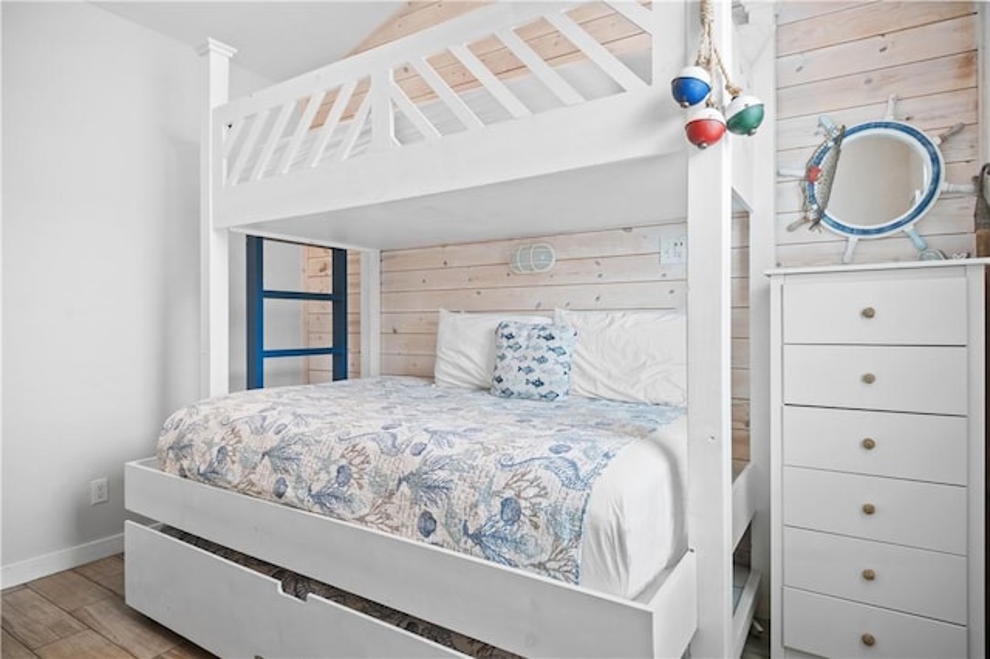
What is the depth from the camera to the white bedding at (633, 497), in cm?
106.1
